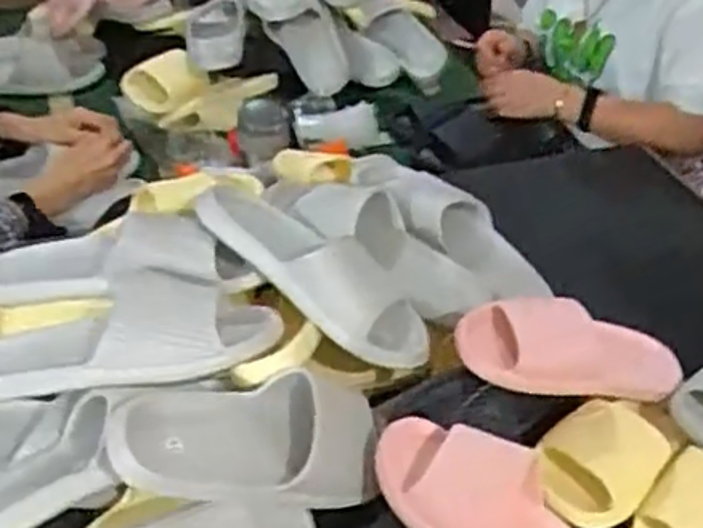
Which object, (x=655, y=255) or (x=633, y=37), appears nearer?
(x=655, y=255)

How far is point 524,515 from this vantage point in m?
0.742

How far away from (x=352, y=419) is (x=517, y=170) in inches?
24.21

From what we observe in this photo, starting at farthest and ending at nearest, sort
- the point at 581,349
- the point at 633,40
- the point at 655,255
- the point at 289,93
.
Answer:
the point at 289,93 > the point at 633,40 > the point at 655,255 > the point at 581,349

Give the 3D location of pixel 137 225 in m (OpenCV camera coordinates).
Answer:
(-0.215, -0.039, 0.956)

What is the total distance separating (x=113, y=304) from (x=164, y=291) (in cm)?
5.4

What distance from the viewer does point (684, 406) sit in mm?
856

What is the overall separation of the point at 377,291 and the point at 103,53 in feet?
3.559

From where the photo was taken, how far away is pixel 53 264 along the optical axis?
0.928 m

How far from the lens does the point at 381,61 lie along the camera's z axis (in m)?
1.688

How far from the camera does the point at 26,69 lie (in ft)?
5.797

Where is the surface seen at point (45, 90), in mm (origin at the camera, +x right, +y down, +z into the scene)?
(-549, -312, 1721)

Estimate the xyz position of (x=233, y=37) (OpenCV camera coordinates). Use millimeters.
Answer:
(-208, -401, 1674)

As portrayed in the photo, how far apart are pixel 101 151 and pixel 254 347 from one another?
661 mm

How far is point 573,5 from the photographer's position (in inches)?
63.98

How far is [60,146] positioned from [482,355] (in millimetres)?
864

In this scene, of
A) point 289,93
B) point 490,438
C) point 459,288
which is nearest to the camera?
point 490,438

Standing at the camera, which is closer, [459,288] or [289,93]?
[459,288]

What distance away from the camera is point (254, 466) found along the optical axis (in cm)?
74.1

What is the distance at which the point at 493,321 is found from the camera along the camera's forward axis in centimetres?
85.6

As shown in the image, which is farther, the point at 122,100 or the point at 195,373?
the point at 122,100

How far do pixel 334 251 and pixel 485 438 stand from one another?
0.241 m

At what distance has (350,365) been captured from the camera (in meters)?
0.919
